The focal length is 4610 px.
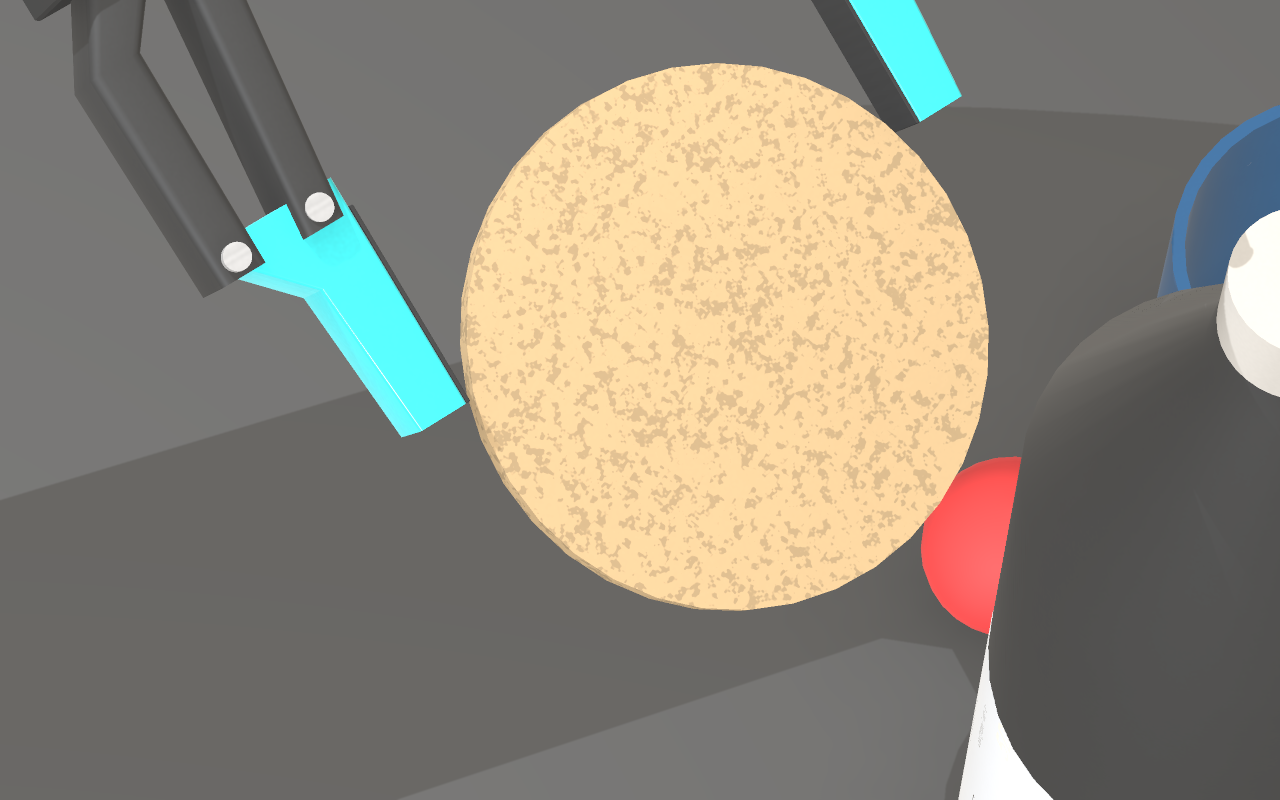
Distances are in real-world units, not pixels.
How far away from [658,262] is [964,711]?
388 mm

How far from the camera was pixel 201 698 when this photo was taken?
3.583 feet

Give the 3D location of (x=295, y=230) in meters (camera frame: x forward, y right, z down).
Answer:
(0.703, -0.053, -0.026)

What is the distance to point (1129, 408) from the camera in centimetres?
83.2

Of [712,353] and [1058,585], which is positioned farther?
[1058,585]

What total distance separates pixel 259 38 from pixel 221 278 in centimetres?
3.7

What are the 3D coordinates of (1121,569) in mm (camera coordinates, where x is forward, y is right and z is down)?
(836, 87, 31)

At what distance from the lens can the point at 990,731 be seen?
934mm

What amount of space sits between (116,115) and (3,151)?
0.47 meters

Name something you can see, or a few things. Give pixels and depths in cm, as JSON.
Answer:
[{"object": "coaster", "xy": [724, 337], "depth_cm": 72.6}]

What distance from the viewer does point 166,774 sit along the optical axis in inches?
42.63

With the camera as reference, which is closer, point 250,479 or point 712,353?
point 712,353

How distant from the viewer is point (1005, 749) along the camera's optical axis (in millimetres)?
925

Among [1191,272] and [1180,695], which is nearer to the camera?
[1180,695]

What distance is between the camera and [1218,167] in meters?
1.05

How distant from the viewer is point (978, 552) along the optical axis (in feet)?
3.51

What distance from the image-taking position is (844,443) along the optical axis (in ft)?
2.40

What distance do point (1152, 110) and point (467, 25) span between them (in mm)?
176
